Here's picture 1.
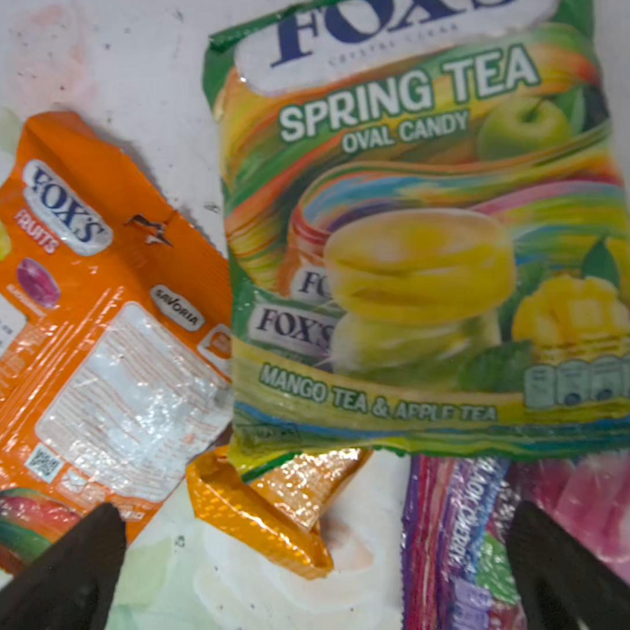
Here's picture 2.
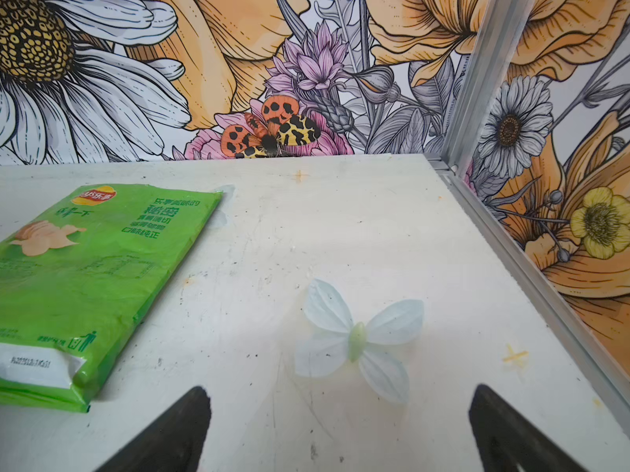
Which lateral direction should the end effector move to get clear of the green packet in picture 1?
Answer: left
